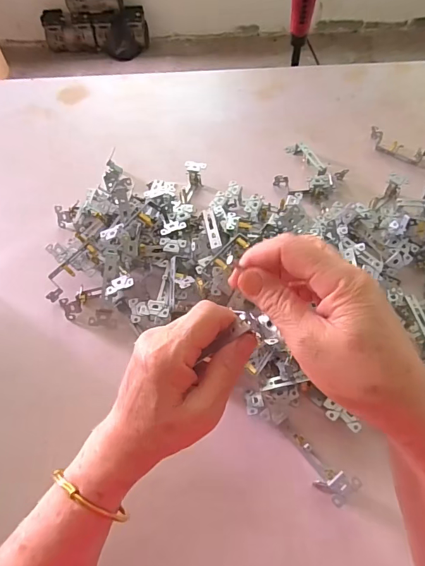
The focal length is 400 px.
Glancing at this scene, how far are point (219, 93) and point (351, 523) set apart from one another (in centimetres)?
68.9

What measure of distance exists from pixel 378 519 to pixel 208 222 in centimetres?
36.1

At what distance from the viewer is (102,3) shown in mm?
2130

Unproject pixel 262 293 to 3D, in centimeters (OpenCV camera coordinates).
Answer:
(3.2, 0.7, 25.5)

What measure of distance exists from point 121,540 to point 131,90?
72.1cm

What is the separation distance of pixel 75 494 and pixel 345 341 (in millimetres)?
212

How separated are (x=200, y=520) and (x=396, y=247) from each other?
0.388 meters

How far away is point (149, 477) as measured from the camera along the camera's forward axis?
391 mm

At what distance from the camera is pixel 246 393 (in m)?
0.437

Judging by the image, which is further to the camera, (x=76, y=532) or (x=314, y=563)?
(x=314, y=563)

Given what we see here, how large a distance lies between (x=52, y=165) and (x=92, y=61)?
1.984 meters

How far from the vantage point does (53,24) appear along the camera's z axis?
222.5cm

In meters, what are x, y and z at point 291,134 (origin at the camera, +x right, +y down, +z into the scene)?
(0.131, -0.246, 0.661)

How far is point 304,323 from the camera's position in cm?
23.5

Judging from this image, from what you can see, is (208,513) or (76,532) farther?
(208,513)

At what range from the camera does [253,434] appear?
16.15 inches

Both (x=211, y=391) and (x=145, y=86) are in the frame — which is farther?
(x=145, y=86)

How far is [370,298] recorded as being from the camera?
0.744ft

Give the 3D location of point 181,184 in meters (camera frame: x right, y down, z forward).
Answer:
(-0.048, -0.151, 0.610)

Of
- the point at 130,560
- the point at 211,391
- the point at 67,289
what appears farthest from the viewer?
the point at 67,289

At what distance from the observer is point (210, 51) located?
91.45 inches

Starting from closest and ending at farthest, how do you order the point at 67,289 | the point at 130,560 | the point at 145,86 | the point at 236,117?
the point at 130,560 → the point at 67,289 → the point at 236,117 → the point at 145,86

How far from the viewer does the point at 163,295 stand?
48.5 cm
